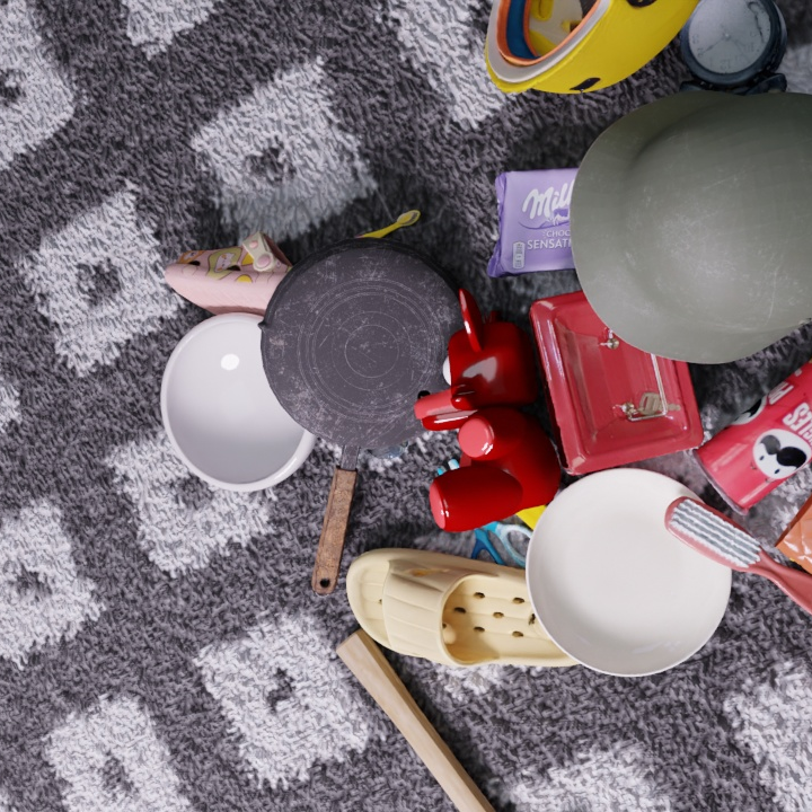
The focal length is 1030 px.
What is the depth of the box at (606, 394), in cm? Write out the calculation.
Opposite edges: (577, 290), (619, 466)
Real size ≈ 16.0 cm
Size in the image = √((619 - 577)² + (466 - 290)²) = 181 px
Distance = focal length · real size / size in the image = 1030 · 16.0 / 181 = 91.0 cm
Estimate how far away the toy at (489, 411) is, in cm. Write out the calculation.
Opposite edges: (459, 293), (513, 515)
Real size ≈ 20.1 cm
Size in the image = √((513 - 459)² + (515 - 293)²) = 228 px
Distance = focal length · real size / size in the image = 1030 · 20.1 / 228 = 90.8 cm
